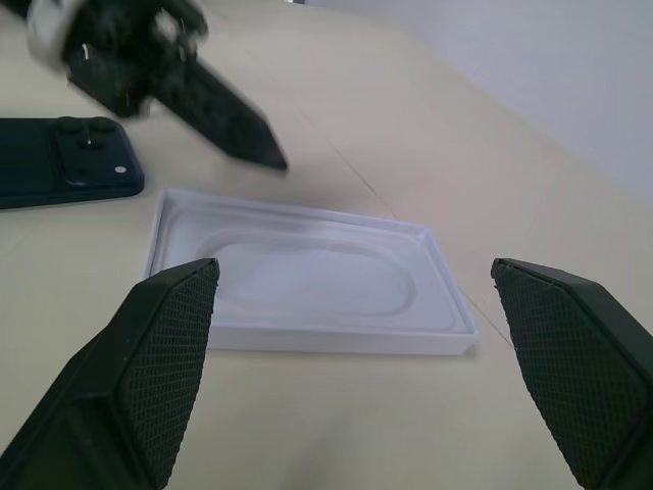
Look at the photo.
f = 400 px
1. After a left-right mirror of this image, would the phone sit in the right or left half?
right
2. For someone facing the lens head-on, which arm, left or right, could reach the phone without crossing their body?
right
